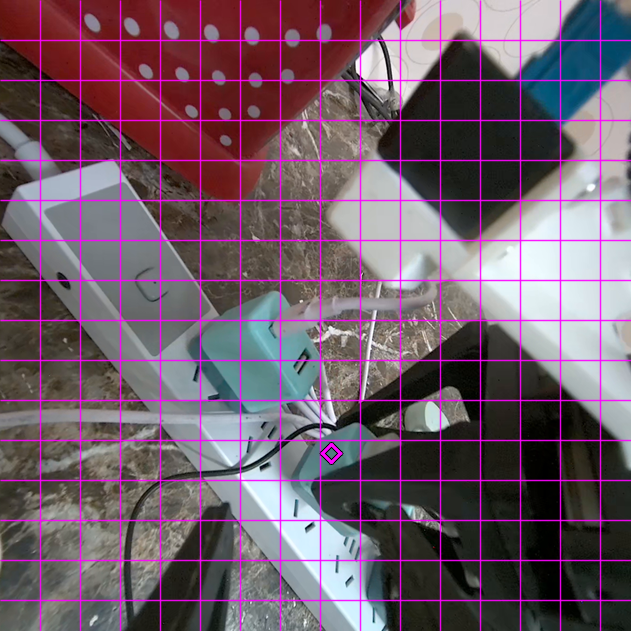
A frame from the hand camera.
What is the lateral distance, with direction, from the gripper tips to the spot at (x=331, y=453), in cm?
1.2cm right.
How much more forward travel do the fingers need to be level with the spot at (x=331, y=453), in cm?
About 5.2cm.
